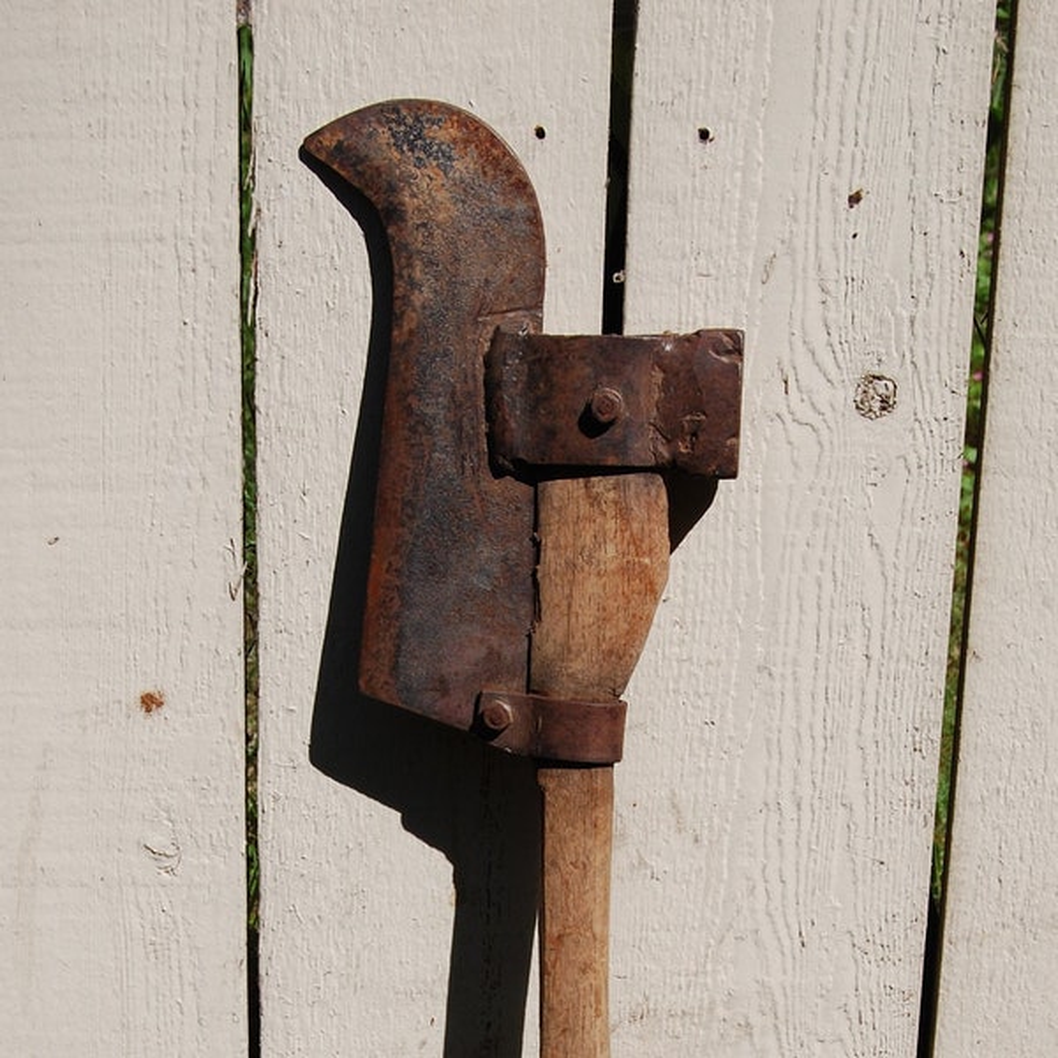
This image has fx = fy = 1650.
### What width must the gripper clear to close on the wooden handle near [577, 912]?
Somewhere near 3 cm.

### Depth estimate for the wooden handle grip near [588, 665], please.
Estimated at 67 cm.

### How far does the wooden handle near [577, 912] lie from the point of view of this shot?
Its depth is about 68 cm.

